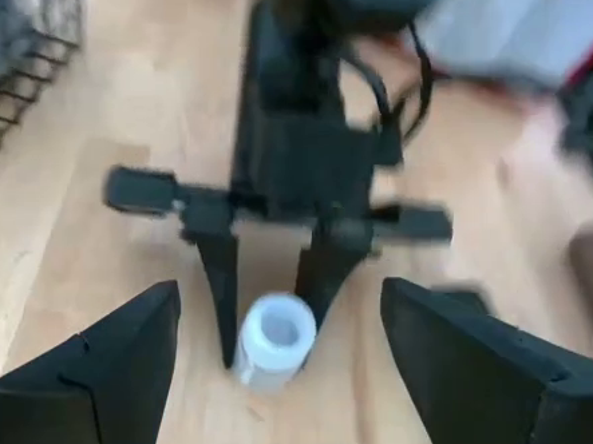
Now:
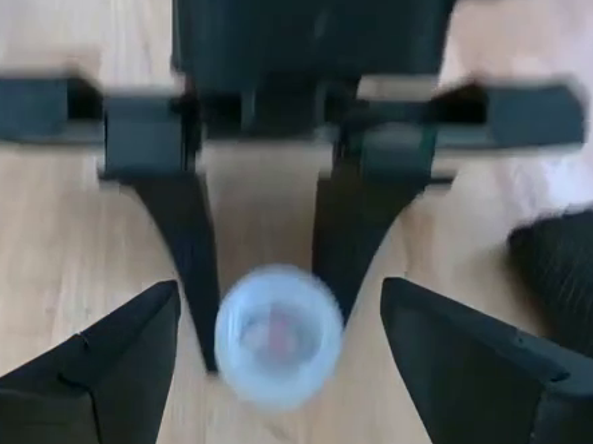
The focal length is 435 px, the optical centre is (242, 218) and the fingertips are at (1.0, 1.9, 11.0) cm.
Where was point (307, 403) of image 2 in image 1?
[275, 397]
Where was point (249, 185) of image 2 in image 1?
[255, 249]
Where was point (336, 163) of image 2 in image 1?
[314, 239]
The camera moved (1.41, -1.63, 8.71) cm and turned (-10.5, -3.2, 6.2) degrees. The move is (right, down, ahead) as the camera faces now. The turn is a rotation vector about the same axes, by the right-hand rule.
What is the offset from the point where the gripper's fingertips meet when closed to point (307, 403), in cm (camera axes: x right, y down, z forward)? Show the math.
In image 1: (275, 397)
Lens distortion: small
Without the rotation = (275, 397) rotated by (10.5, 3.2, -6.2) degrees = (311, 305)
Disparity in y = 305 − 403 = -98 px
Pixels from centre = 305 − 218 = 87 px
Depth = (focal length × move down − pixels from centre × move ahead) / disparity = (435 × (-1.63) − 87 × 8.71) / (-98) = (-709.05 − 757.77) / (-98) = -1466.82 / (-98) = 15.0 cm
Right of the camera = (x − centre x) × depth / focal length = (307 − 242) × 15.0 / 435 = 2.2 cm
Down from the camera = (y − centre y) × depth / focal length = (403 − 218) × 15.0 / 435 = 6.4 cm
Offset = (right, down, depth) − fingertips = (2.2, 6.4, 15.0) − (1.0, 1.9, 11.0) = (1.2, 4.5, 4.0) cm
Between the fingers? no
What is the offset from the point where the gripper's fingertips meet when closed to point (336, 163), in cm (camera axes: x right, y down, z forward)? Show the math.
In image 1: (314, 239)
Lens distortion: small, but the point shifts too little to triangulate reliably
Depth ≈ 14.1 cm
Right of the camera = (x − centre x) × depth / focal length = (336 − 242) × 14.1 / 435 = 3.0 cm
Down from the camera = (y − centre y) × depth / focal length = (163 − 218) × 14.1 / 435 = -1.8 cm
Offset = (right, down, depth) − fingertips = (3.0, -1.8, 14.1) − (1.0, 1.9, 11.0) = (2.0, -3.7, 3.1) cm
Between the fingers? no
